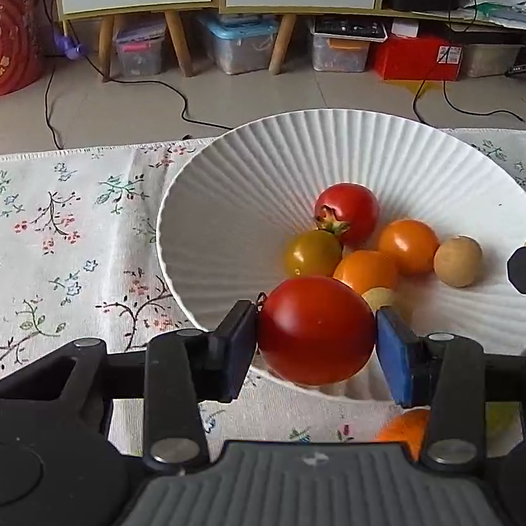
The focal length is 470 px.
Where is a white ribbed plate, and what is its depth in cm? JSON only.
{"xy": [232, 208], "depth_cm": 25.7}
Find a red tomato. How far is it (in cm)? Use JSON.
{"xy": [316, 327], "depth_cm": 13.8}
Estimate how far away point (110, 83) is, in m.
1.070
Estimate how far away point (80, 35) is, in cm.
101.1
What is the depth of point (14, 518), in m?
0.039
